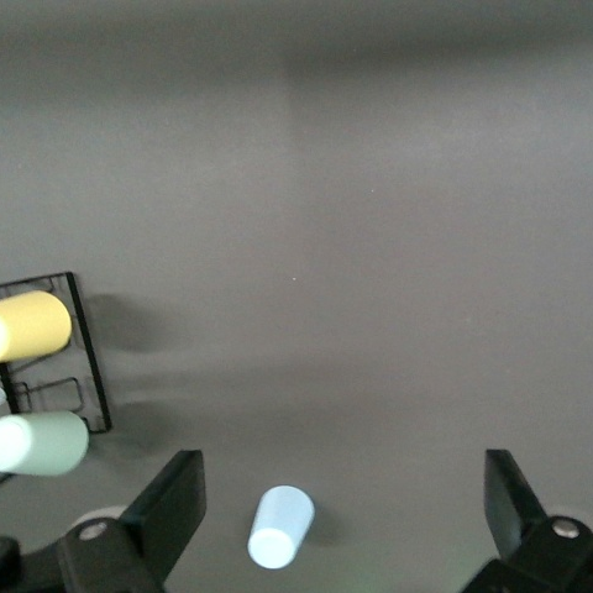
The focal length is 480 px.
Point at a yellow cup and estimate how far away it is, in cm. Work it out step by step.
Pixel: (30, 324)
Edge pixels: (12, 297), (22, 357)
Apparent size = sqrt((22 - 12)^2 + (357 - 297)^2) = 61 px
Real size ≈ 6.7 cm
Distance from the camera = focal length * real size / apparent size = 480 * 6.7 / 61 = 52.7 cm
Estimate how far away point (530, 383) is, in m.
0.62
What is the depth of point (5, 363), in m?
0.66
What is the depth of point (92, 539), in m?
0.10
